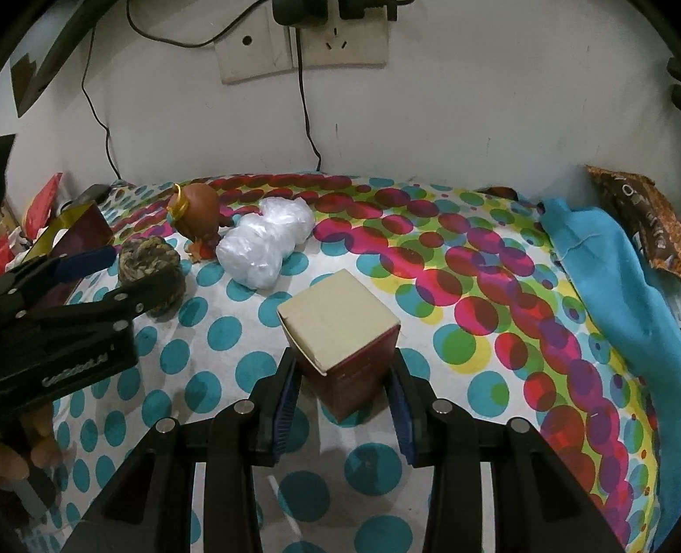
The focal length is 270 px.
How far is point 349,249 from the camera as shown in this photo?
7.38 inches

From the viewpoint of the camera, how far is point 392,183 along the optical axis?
24.8cm

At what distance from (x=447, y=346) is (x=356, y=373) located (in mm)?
74

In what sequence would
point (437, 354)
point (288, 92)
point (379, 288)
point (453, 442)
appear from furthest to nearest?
1. point (288, 92)
2. point (379, 288)
3. point (437, 354)
4. point (453, 442)

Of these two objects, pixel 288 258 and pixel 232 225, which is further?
pixel 232 225

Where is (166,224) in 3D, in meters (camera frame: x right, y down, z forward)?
(-0.187, -0.058, 0.245)

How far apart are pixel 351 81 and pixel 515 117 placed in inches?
5.94

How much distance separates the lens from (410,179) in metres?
0.25

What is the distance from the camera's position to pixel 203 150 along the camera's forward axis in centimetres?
28.5

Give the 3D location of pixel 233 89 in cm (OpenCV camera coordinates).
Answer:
(-11.2, -19.9, 22.0)

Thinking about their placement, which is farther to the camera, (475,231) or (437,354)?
(475,231)

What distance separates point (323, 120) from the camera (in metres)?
0.23

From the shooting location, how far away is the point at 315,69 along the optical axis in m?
0.19

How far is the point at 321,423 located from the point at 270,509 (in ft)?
0.16

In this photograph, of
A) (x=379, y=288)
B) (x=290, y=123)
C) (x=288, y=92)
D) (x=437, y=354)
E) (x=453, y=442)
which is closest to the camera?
(x=453, y=442)

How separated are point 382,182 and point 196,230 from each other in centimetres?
17.3

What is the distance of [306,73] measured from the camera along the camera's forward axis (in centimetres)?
19.7

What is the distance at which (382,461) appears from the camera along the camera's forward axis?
96 millimetres

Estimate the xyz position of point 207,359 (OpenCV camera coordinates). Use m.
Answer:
(-0.077, 0.047, 0.137)

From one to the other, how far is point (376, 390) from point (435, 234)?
130 millimetres

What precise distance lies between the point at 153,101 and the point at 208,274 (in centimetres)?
27.8

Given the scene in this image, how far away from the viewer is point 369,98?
205 mm
